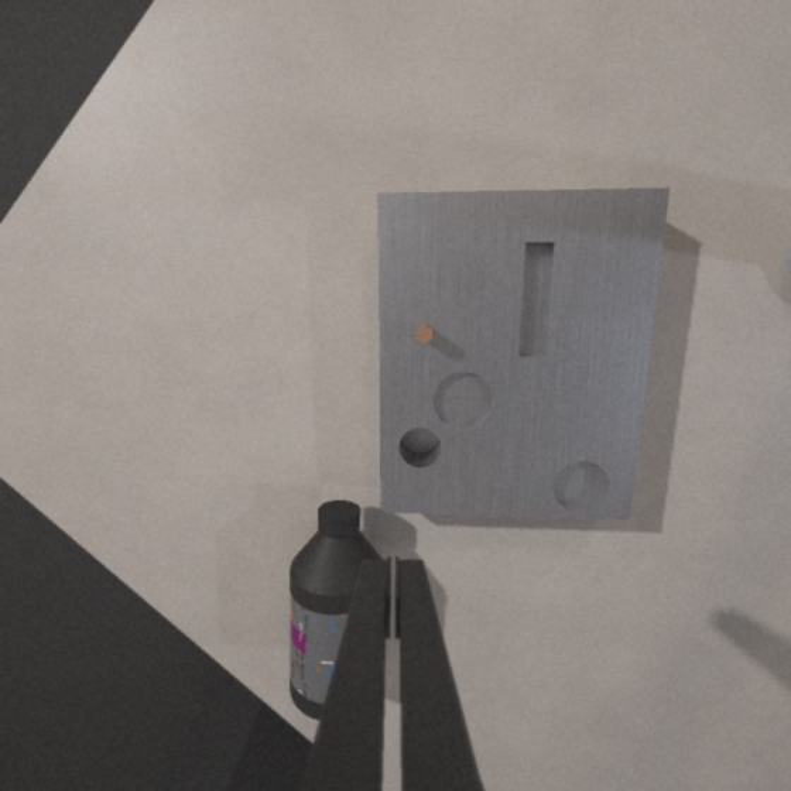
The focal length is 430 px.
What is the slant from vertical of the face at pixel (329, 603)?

87 degrees

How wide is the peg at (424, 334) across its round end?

0.01 meters

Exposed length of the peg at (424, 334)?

0.02 meters

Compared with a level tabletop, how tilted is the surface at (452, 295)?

0 degrees

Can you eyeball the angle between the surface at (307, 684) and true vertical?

66 degrees

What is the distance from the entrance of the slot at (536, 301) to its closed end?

0.01 meters

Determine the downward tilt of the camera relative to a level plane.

78 degrees

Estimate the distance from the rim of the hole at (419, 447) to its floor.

0.03 meters

